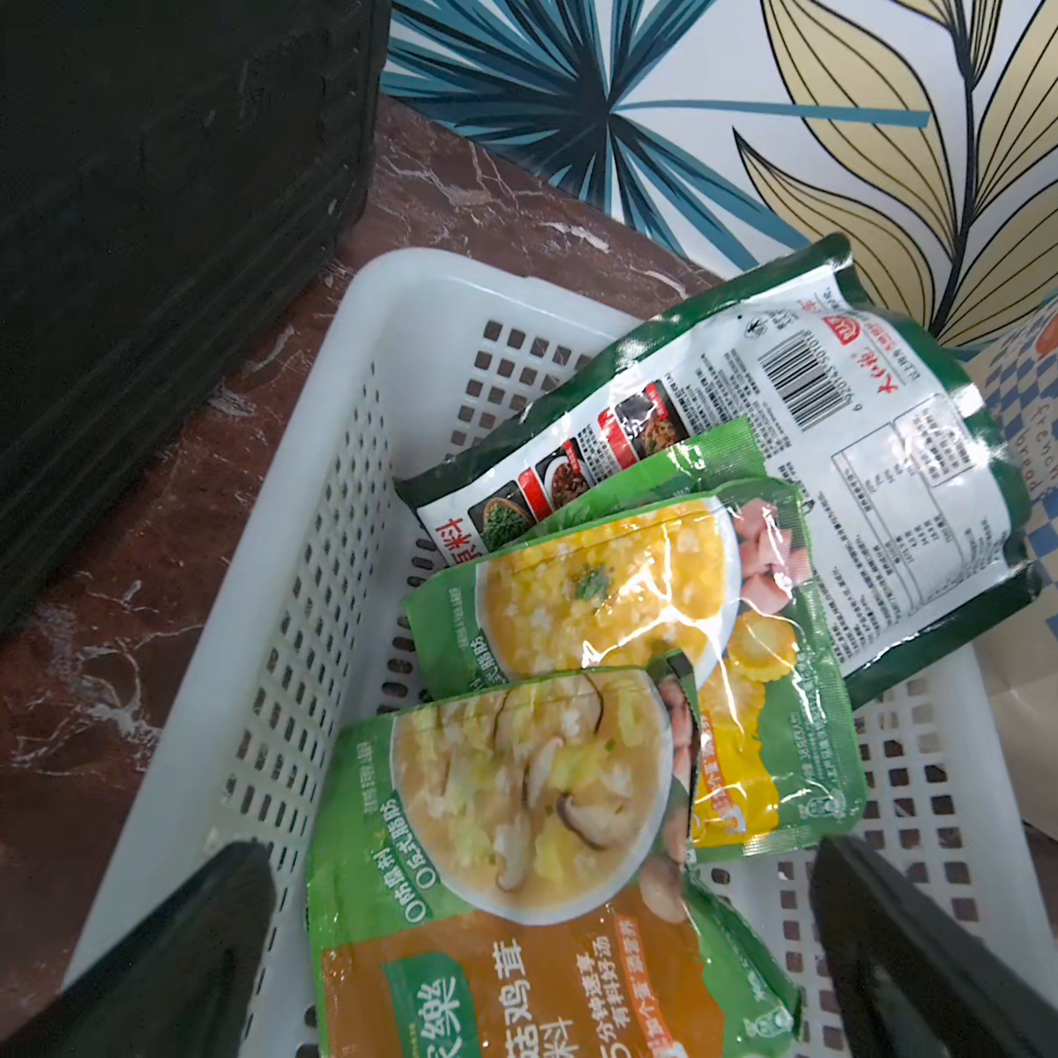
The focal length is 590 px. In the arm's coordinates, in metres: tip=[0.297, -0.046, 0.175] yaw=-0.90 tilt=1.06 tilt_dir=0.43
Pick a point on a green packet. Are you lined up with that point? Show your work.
Green packet: at (516, 927)
Spot straight below the gripper: (387, 884)
Gap right in the image ≈ 0.038 m
Gap up in the image ≈ -0.011 m
Image right, in the arm's axes = (cos(yaw), sin(yaw)) = (cos(-0.90), sin(-0.90)) = (0.622, -0.783)
Image up, in the arm's axes = (-sin(yaw), cos(yaw)) = (0.783, 0.622)
Move = gap right * image right + gap up * image up = 0.038 * (0.622, -0.783) + (-0.011) * (0.783, 0.622) = (0.015, -0.037) m
Target = tip + move = (0.297, -0.046) + (0.015, -0.037) = (0.312, -0.083) m
Length of the move = sqrt(0.015^2 + (-0.037)^2) = 0.040 m
Lined up (within 0.02 m)? 0.040 >= 0.02, so no
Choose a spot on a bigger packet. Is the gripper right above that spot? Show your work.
Bigger packet: at (780, 350)
Spot straight below the gripper: (387, 884)
Gap right in the image ≈ 0.108 m
Gap up in the image ≈ 0.167 m
Image right, in the arm's axes = (cos(yaw), sin(yaw)) = (cos(-0.90), sin(-0.90)) = (0.622, -0.783)
Image up, in the arm's axes = (-sin(yaw), cos(yaw)) = (0.783, 0.622)
Move = gap right * image right + gap up * image up = 0.108 * (0.622, -0.783) + 0.167 * (0.783, 0.622) = (0.198, 0.019) m
Target = tip + move = (0.297, -0.046) + (0.198, 0.019) = (0.495, -0.027) m
Length of the move = sqrt(0.198^2 + 0.019^2) = 0.199 m
Lined up (within 0.02 m)? 0.199 >= 0.02, so no
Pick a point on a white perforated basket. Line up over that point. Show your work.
White perforated basket: at (450, 339)
Spot straight below the gripper: (387, 884)
Gap right in the image ≈ -0.008 m, after correcting for the viewing angle (in raw pixels, the point is right of the landing spot)
Gap up in the image ≈ 0.184 m
Image right, in the arm's axes = (cos(yaw), sin(yaw)) = (cos(-0.90), sin(-0.90)) = (0.622, -0.783)
Image up, in the arm's axes = (-sin(yaw), cos(yaw)) = (0.783, 0.622)
Move = gap right * image right + gap up * image up = -0.008 * (0.622, -0.783) + 0.184 * (0.783, 0.622) = (0.139, 0.121) m
Target = tip + move = (0.297, -0.046) + (0.139, 0.121) = (0.436, 0.075) m
Length of the move = sqrt(0.139^2 + 0.121^2) = 0.184 m
Lined up to begin with (within 0.02 m)? 0.184 >= 0.02, so no
